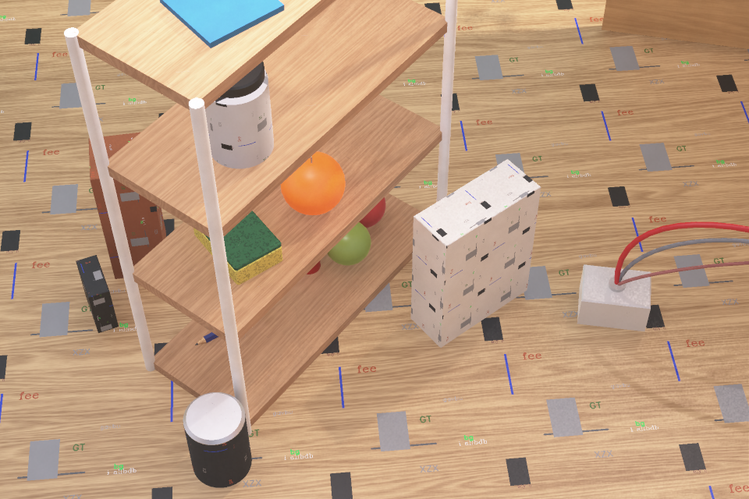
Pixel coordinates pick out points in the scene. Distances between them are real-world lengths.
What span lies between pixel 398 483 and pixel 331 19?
1.888 feet

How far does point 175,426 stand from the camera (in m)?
1.689

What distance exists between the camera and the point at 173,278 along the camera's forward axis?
1.583m

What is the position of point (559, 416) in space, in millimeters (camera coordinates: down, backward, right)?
(215, -1694, 237)

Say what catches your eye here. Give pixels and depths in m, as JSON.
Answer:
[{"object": "can", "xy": [218, 439], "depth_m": 1.548}, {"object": "box", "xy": [97, 293], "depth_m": 1.725}]

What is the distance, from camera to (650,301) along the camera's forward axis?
5.727 feet

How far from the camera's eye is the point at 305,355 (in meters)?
1.739

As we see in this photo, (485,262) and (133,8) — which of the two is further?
(485,262)

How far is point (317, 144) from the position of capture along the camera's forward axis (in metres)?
1.472

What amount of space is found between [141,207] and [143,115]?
351mm

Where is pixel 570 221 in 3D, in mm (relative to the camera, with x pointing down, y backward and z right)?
(-41, -1906, 284)

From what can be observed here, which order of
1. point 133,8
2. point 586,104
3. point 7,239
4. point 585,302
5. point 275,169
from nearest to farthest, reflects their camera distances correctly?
point 133,8, point 275,169, point 585,302, point 7,239, point 586,104

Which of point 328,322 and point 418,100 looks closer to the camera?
point 328,322

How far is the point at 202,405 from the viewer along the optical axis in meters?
1.578

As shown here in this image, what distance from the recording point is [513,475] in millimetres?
1639

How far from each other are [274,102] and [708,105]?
84.2 cm

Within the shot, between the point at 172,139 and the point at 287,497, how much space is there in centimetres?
47.0

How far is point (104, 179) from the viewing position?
4.776ft
